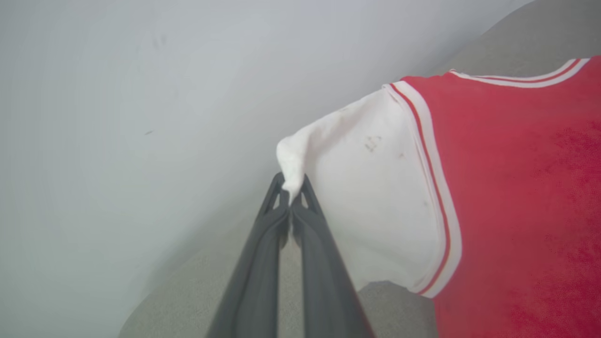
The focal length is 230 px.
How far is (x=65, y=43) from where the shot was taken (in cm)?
26.6

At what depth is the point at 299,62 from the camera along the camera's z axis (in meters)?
0.402

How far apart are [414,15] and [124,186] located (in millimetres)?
637

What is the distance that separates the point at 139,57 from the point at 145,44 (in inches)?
0.77

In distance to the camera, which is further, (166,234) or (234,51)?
(166,234)

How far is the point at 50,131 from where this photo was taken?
31.1cm

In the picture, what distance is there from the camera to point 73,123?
320 millimetres

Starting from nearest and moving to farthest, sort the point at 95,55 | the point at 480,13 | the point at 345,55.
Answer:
the point at 95,55
the point at 345,55
the point at 480,13

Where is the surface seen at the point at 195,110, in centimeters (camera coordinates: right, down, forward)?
(-17.5, -8.6, 37.9)

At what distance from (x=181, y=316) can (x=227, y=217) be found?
0.249 m

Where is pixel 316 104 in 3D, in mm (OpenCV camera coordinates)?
(34, -118, 470)

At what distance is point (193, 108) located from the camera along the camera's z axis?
1.238ft

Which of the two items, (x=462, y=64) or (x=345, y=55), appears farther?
(x=462, y=64)

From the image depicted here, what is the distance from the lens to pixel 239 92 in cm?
39.1

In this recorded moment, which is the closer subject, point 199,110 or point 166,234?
point 199,110

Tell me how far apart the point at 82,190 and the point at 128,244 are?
0.175 m

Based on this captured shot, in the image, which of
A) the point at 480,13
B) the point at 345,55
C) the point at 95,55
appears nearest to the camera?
the point at 95,55

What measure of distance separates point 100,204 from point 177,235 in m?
0.176

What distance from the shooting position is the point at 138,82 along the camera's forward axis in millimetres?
325

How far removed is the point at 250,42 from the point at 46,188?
0.411 m

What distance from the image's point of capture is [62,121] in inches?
12.27

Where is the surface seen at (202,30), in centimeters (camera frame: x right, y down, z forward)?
(-13.8, -18.5, 31.8)

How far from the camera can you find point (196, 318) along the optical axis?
32.0 cm
